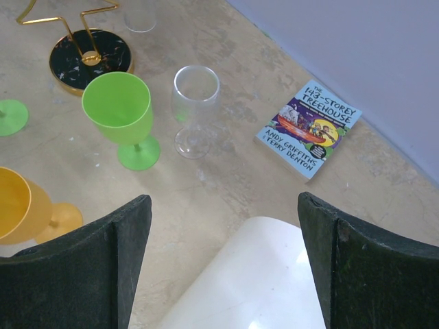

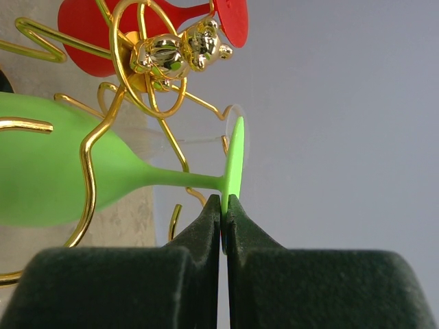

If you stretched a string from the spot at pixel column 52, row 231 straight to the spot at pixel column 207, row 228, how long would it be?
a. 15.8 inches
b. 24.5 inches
a
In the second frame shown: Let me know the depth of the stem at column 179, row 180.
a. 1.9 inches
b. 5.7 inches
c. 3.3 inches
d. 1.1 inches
b
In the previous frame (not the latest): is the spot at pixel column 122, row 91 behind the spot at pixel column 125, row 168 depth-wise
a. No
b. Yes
a
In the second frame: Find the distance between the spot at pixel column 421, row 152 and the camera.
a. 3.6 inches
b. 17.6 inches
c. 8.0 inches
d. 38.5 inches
b
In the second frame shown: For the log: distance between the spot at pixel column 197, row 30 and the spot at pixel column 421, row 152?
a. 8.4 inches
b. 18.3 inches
b
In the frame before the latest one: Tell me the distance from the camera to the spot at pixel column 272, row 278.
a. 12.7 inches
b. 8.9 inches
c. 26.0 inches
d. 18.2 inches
b
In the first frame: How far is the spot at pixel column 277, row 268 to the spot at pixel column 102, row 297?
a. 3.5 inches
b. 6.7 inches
b
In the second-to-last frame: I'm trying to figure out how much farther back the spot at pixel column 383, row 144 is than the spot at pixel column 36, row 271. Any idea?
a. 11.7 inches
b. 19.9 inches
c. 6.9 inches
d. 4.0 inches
b
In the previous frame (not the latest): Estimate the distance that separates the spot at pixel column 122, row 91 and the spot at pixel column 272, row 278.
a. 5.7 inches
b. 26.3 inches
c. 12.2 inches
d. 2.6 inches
c
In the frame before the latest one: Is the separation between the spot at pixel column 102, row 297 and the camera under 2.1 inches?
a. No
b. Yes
a
